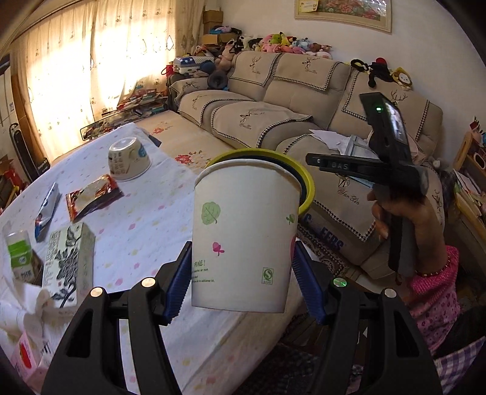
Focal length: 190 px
**Is the width of the paper cup at [243, 237] above 0.031 meters?**
yes

**Measure the straight-line distance from the red snack wrapper at [92, 197] to the paper cup at [243, 237]. (in m) Number only.**
0.305

**Give the depth of the red snack wrapper at [92, 197] relative to the camera. (in m) Number only.**
0.248

**Which one is closer up, the paper cup at [243, 237] or the upturned bowl at [129, 158]?**
paper cup

